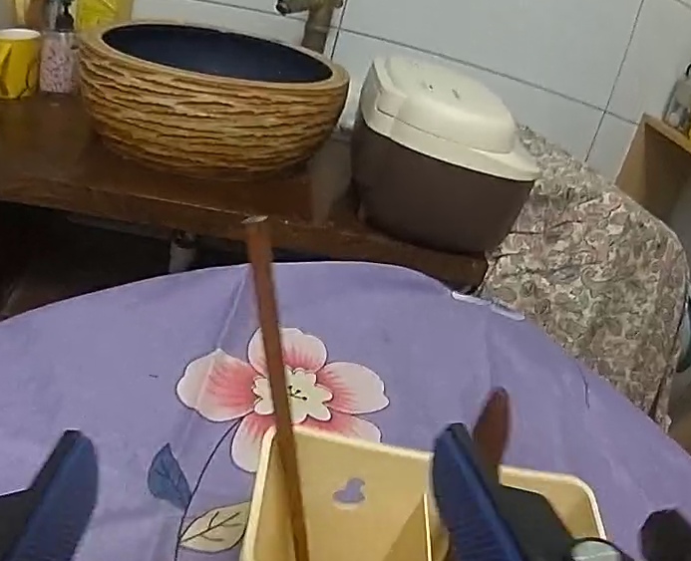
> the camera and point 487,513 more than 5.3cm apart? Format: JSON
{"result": true}
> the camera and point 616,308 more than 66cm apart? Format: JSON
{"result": true}
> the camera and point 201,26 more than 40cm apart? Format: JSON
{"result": true}
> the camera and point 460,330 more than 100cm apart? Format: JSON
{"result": false}
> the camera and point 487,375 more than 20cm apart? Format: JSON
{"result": true}
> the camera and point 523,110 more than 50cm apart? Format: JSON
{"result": true}
